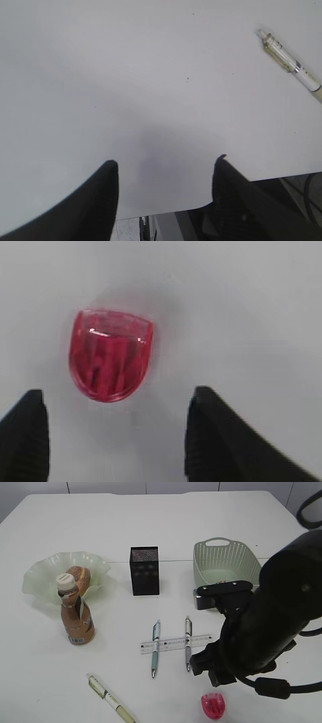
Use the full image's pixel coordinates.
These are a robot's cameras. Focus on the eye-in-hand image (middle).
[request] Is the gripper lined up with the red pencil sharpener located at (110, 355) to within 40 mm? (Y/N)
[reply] Y
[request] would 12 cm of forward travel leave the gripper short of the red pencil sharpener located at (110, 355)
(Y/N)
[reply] N
